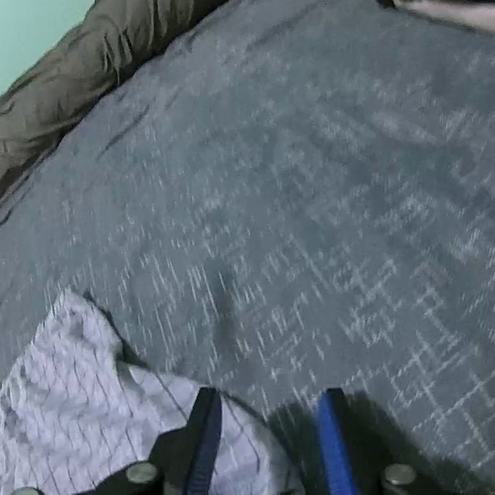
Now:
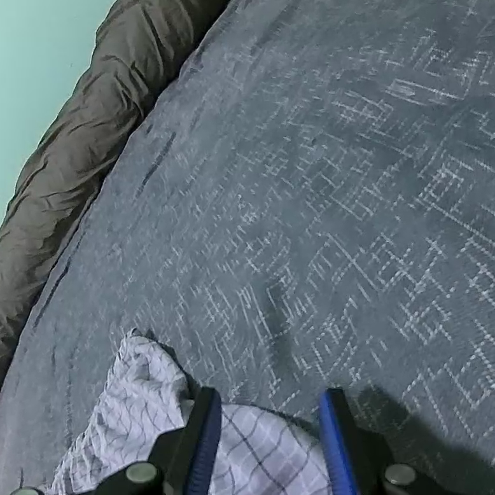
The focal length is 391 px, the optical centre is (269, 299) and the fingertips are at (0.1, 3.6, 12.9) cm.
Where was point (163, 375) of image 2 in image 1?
[98, 337]
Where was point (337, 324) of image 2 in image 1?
[284, 316]
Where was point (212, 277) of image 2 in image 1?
[163, 250]
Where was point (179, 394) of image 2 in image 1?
[115, 357]
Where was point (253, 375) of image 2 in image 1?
[193, 349]
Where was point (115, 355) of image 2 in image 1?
[48, 309]
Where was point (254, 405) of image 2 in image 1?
[194, 380]
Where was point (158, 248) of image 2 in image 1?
[110, 213]
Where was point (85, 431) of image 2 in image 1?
[3, 381]
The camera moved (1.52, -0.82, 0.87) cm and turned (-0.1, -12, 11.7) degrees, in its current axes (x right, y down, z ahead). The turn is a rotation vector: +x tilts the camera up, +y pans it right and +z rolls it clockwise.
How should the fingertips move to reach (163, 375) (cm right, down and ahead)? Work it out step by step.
Same point in image 1: (98, 337)
Lens distortion: too large to triangulate
Depth: about 23.8 cm
Right of the camera: about -6.7 cm
Down from the camera: about 4.8 cm
Offset = (right, down, depth) - fingertips = (-6.7, 4.8, 23.8) - (0.1, 3.6, 12.9) = (-6.8, 1.2, 10.9) cm
Would closing now pinch that exact spot? no
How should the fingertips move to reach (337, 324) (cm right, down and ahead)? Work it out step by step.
Same point in image 1: (284, 316)
Lens distortion: small
With the camera's turn undone = (284, 316) rotated by (0.1, 12, -11.7) degrees = (371, 304)
Shift in x = 371 - 337 = 34 px
Pixels from centre = 371 - 269 = 102 px
Depth = (focal length * move right - pixels from centre * move ahead) / shift = (391 * 1.52 - 102 * 0.87) / 34 = (594.32 - 88.74) / 34 = 505.58 / 34 = 14.9 cm
Right of the camera = (x - centre x) * depth / focal length = (337 - 269) * 14.9 / 391 = 2.6 cm
Down from the camera = (y - centre y) * depth / focal length = (324 - 299) * 14.9 / 391 = 1.0 cm
Offset = (right, down, depth) - fingertips = (2.6, 1.0, 14.9) - (0.1, 3.6, 12.9) = (2.5, -2.6, 2.0) cm
Would closing now pinch that exact spot? no
